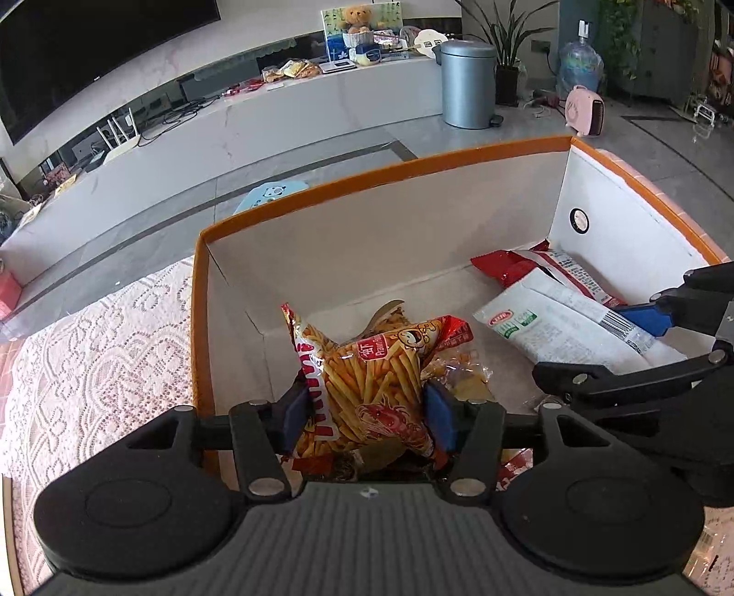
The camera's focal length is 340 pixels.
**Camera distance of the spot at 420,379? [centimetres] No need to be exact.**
14

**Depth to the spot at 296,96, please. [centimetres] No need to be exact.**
120

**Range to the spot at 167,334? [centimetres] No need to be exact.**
29

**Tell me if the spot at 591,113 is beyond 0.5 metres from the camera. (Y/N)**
Y.

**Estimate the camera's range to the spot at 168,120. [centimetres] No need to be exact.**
120

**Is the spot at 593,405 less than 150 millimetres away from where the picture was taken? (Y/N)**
Y.

